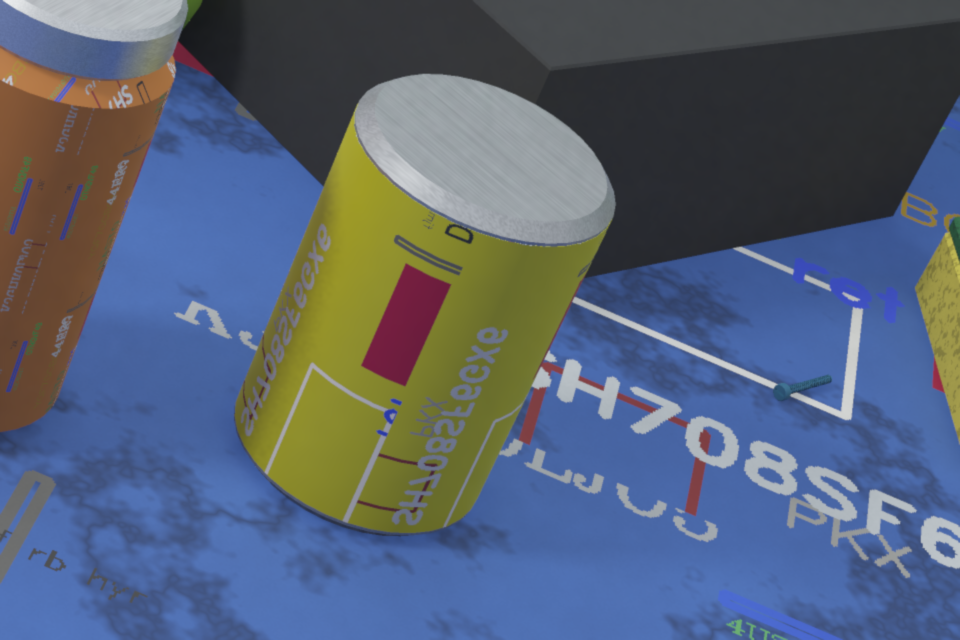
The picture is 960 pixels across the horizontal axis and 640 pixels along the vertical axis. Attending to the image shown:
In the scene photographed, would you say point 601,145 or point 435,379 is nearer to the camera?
point 435,379

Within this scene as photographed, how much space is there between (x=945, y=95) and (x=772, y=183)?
86mm

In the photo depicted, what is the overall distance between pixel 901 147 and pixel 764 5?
0.371 ft

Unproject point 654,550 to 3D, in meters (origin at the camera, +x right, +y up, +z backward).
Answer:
(0.051, -0.067, -0.801)

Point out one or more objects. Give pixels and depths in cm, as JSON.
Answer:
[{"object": "bolt", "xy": [787, 390], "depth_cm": 89.1}]

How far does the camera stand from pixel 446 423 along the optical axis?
2.404 ft

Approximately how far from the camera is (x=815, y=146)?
954 mm

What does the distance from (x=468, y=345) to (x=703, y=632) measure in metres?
0.121

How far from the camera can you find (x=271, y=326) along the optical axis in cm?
75.2

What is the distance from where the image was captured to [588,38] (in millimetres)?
841

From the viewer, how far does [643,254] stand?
3.033ft

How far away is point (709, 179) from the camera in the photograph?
0.921 meters

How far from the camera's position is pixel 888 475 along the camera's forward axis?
0.882 m

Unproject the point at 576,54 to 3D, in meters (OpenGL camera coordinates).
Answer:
(0.029, 0.080, -0.829)

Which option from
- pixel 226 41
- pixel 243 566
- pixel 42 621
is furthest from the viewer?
pixel 226 41

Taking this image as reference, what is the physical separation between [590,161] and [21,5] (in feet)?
0.546

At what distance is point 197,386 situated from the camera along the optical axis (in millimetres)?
782

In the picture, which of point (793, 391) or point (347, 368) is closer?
point (347, 368)
